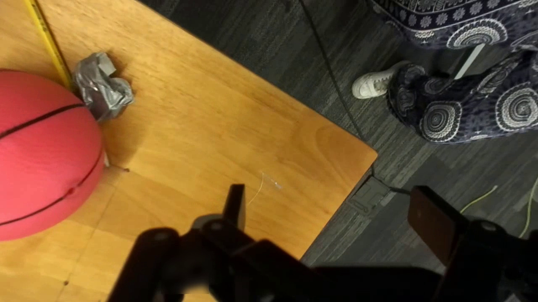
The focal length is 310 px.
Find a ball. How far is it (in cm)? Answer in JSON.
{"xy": [46, 157], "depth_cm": 18.8}
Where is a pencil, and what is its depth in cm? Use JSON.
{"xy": [47, 38], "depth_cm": 24.3}
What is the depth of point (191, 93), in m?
0.287
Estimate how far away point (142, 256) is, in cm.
9.7
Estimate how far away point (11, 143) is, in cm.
17.6
